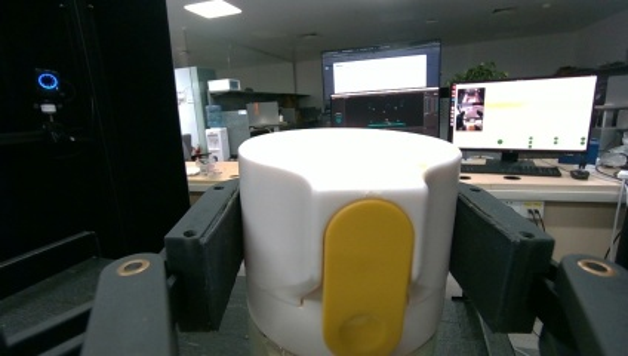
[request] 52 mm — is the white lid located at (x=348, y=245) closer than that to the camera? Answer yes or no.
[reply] no
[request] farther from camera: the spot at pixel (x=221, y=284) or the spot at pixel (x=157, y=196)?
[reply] the spot at pixel (x=157, y=196)
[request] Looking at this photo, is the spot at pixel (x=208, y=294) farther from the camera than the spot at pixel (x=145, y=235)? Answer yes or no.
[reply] no
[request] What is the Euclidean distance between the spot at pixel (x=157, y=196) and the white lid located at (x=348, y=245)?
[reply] roughly 1282 mm
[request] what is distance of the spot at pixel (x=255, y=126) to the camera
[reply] roughly 4952 mm
